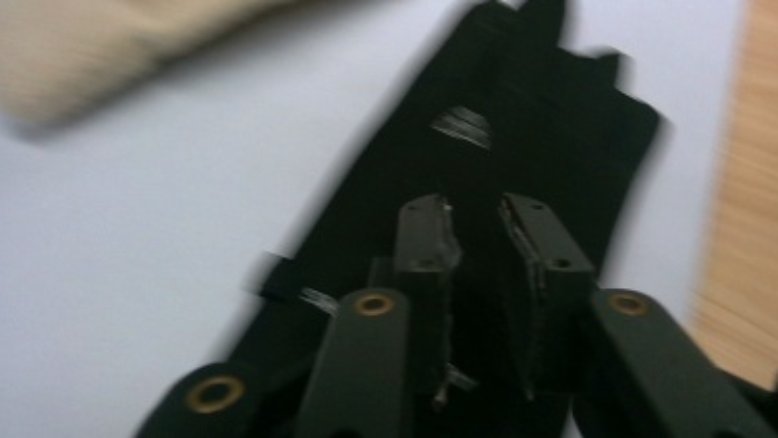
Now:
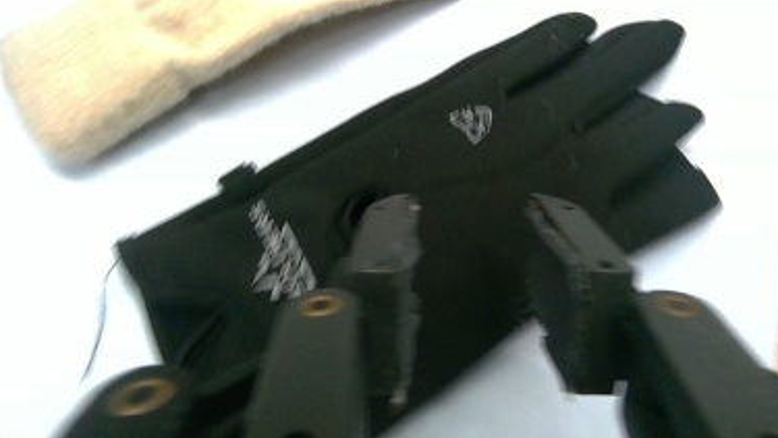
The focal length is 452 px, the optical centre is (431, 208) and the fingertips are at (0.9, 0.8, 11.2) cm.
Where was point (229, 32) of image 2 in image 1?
[192, 5]
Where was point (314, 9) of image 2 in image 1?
out of view
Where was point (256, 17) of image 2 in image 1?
out of view
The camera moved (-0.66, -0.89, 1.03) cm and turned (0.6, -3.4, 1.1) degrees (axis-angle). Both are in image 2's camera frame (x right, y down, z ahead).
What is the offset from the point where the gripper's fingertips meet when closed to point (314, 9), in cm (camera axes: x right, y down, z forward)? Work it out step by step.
In image 1: out of view, so can't triangulate
Depth by eye: about 17.3 cm
Right of the camera = (x - centre x) * depth / focal length = (314 - 431) * 17.3 / 452 = -4.5 cm
Down from the camera = (y - centre y) * depth / focal length = (9 - 208) * 17.3 / 452 = -7.6 cm
Offset = (right, down, depth) - fingertips = (-4.5, -7.6, 17.3) - (0.9, 0.8, 11.2) = (-5.4, -8.4, 6.1) cm
Between the fingers? no
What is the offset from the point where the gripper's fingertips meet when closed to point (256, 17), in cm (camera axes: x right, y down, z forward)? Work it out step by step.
In image 1: out of view, so can't triangulate
Depth by eye: about 16.8 cm
Right of the camera = (x - centre x) * depth / focal length = (256 - 431) * 16.8 / 452 = -6.5 cm
Down from the camera = (y - centre y) * depth / focal length = (17 - 208) * 16.8 / 452 = -7.1 cm
Offset = (right, down, depth) - fingertips = (-6.5, -7.1, 16.8) - (0.9, 0.8, 11.2) = (-7.4, -7.9, 5.6) cm
Between the fingers? no
